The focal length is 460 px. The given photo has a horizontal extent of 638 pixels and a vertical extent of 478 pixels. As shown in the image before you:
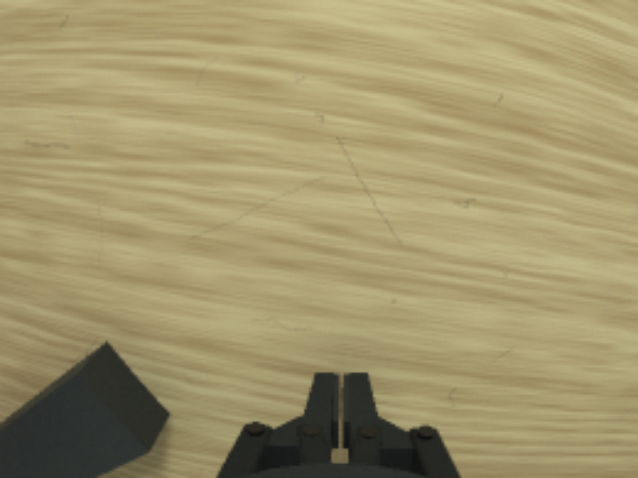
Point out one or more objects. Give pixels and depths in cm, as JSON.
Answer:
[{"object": "block", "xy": [72, 432], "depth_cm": 14.2}]

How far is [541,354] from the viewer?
0.144m

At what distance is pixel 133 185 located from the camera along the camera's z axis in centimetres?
13.8

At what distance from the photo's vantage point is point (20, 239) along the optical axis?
0.147m

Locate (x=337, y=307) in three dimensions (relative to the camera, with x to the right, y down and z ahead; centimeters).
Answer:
(0.6, 2.2, 14.4)

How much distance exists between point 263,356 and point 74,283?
74mm

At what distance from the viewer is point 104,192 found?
13.9 centimetres

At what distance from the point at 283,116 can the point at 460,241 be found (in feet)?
0.212

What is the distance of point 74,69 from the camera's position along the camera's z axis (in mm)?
129

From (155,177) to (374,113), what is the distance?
0.227 feet

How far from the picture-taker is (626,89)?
11.7cm

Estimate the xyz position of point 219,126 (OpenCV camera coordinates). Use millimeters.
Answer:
(-30, -33, 131)

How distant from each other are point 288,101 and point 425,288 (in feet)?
0.231

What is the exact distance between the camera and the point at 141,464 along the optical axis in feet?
0.565

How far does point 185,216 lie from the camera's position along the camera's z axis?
140mm
